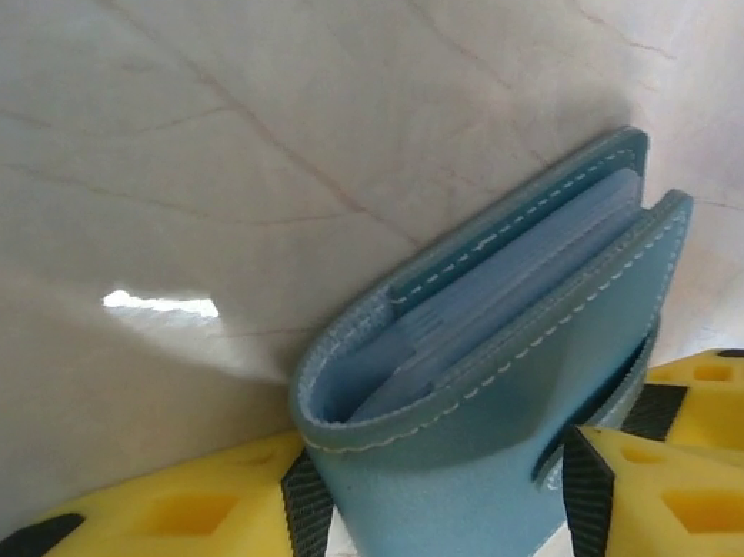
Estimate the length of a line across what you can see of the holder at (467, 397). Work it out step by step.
True span ≈ 7.2 cm
Edges: (337, 509), (680, 254)
Span in the image = √((680 - 337)² + (509 - 254)²) = 427 px
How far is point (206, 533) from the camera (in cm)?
6.6
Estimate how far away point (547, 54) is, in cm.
8.4
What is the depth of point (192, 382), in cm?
7.0
